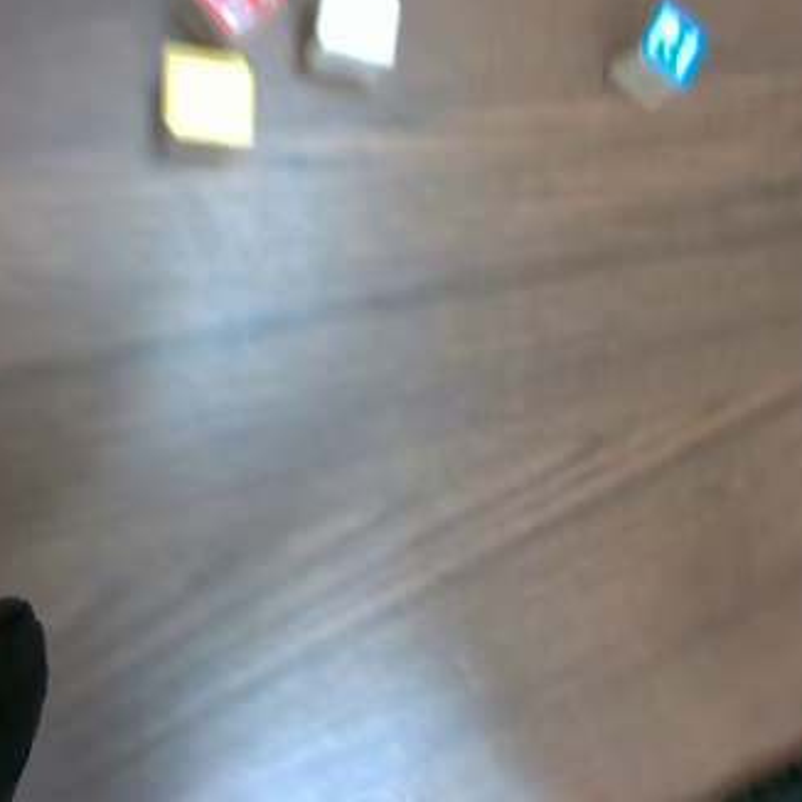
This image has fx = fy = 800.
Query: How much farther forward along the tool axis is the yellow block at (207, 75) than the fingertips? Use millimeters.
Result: Approximately 239 millimeters
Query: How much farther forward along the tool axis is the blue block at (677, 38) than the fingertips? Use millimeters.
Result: Approximately 330 millimeters
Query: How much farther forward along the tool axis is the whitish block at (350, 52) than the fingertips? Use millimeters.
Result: Approximately 266 millimeters
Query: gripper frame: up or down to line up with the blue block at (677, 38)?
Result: Up
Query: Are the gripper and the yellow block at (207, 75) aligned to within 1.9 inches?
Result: Nope
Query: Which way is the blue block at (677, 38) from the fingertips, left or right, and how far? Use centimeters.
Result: Right by 10.7 centimeters
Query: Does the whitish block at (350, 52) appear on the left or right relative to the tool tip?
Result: Left
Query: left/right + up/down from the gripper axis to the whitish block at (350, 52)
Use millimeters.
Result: Left by 39 millimeters, up by 43 millimeters
